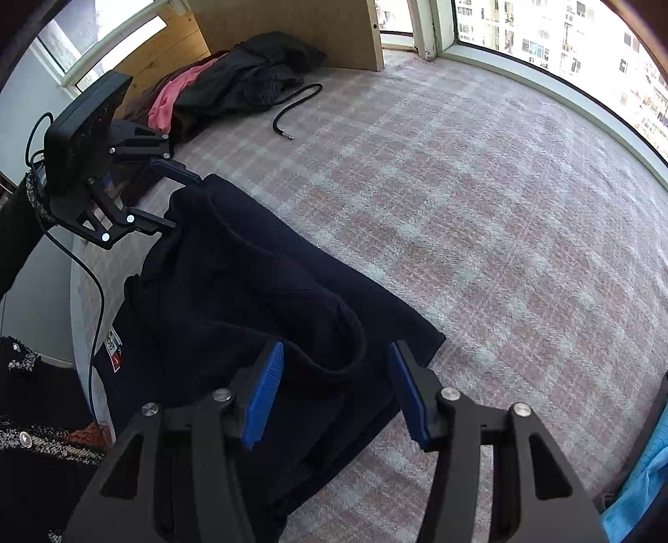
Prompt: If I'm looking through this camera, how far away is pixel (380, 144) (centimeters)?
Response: 18.3 cm

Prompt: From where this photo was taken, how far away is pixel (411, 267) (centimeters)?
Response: 13.9 cm

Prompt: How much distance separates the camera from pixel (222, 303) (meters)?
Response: 0.152 m

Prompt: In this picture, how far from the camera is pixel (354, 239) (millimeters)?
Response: 156 mm

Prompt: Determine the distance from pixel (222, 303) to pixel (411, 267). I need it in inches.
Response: 4.6 in

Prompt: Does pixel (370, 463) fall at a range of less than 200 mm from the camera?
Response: Yes

